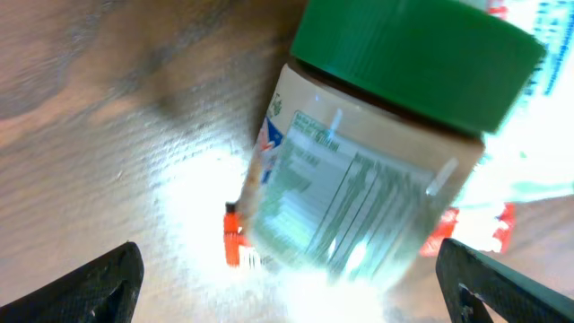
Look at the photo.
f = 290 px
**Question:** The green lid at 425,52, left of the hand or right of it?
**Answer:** Looks like right.

